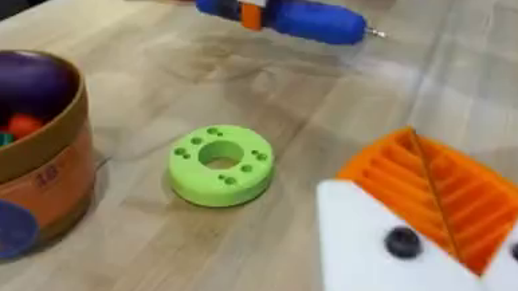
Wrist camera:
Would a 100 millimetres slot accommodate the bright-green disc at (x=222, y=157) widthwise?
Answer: Yes.
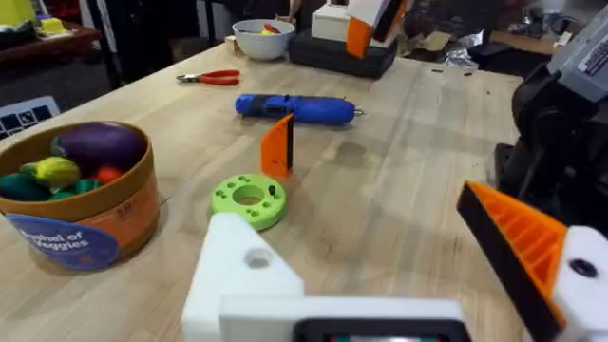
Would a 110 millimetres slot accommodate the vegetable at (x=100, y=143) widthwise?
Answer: Yes.
